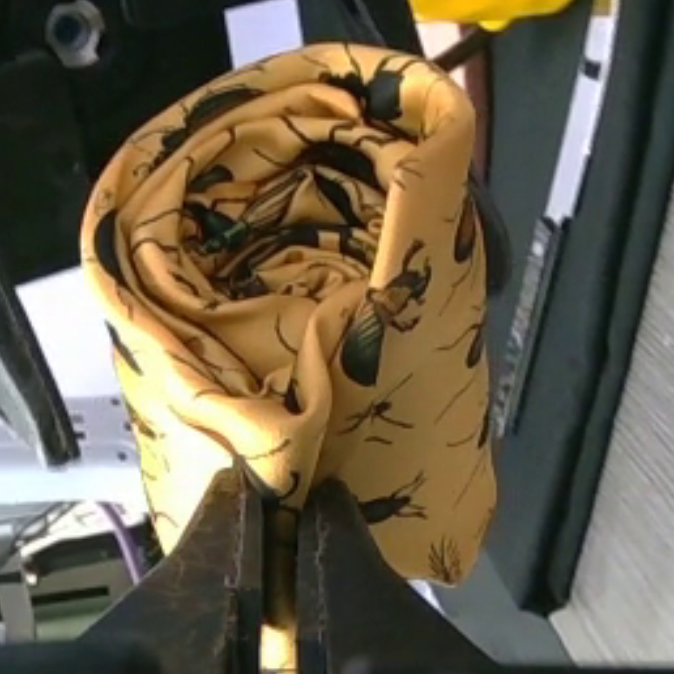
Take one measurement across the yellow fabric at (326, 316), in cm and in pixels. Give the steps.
Real size ≈ 5.4 cm
Edge pixels: (110, 326), (484, 309)
Apparent size = √((484 − 110)² + (326 − 309)²) = 374 px
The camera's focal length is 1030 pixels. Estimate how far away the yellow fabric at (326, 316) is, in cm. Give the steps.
Distance = focal length × real size ÷ apparent size = 1030 × 5.4 ÷ 374 = 14.9 cm
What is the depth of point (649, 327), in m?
0.367
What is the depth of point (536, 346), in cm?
44.0
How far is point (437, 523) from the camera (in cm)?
16.3
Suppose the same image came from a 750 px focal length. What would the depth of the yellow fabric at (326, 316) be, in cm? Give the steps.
Distance = focal length × real size ÷ apparent size = 750 × 5.4 ÷ 374 = 10.8 cm
